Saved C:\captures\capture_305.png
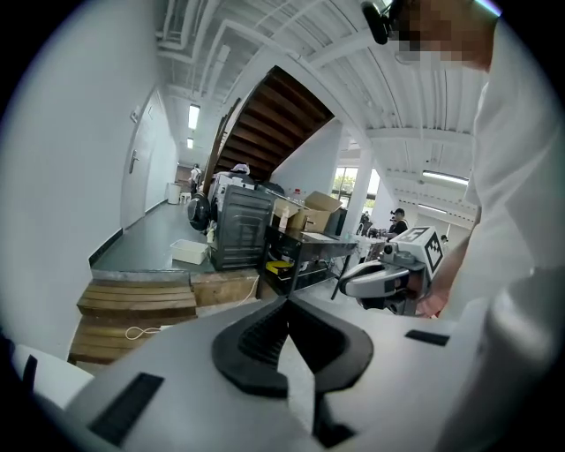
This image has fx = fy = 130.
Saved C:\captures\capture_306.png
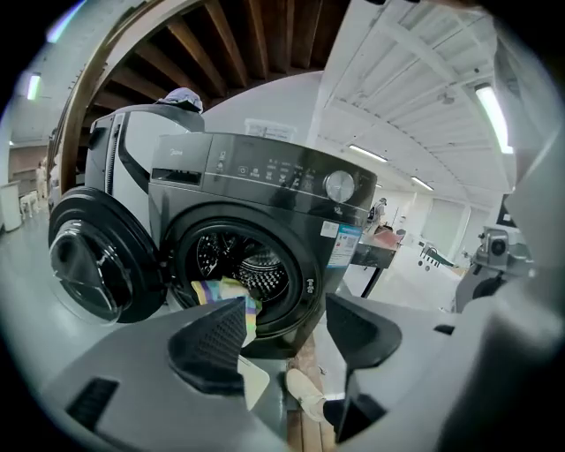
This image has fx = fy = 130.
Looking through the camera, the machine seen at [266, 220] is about 0.9 ft away.
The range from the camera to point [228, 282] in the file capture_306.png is 1.4 ft.
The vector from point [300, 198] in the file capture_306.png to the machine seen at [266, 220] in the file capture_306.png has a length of 0.3 ft.
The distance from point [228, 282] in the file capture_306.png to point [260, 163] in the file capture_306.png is 1.4 ft.
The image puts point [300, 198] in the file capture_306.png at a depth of 0.9 ft.
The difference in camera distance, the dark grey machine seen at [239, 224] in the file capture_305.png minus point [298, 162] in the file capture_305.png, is -4.0 ft.
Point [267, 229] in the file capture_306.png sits 1.0 ft from the camera.
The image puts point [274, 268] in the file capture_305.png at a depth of 4.7 ft.
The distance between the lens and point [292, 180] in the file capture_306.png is 0.8 ft.
